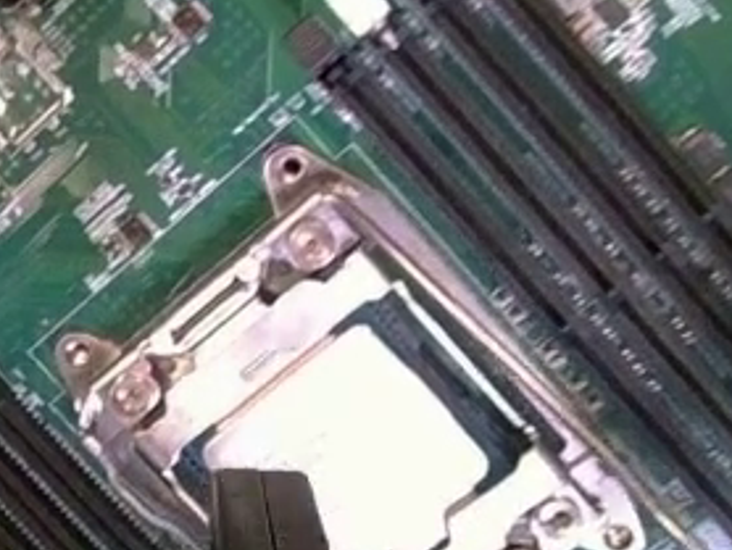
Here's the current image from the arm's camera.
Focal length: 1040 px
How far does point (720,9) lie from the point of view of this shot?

18.7 centimeters.

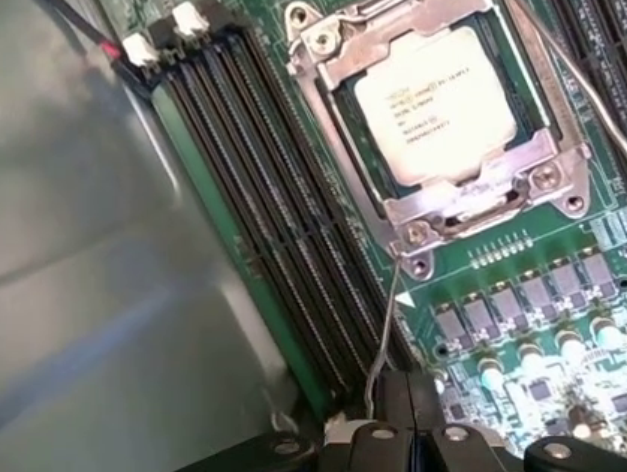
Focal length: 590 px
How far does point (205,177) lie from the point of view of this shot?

21.8 centimeters.

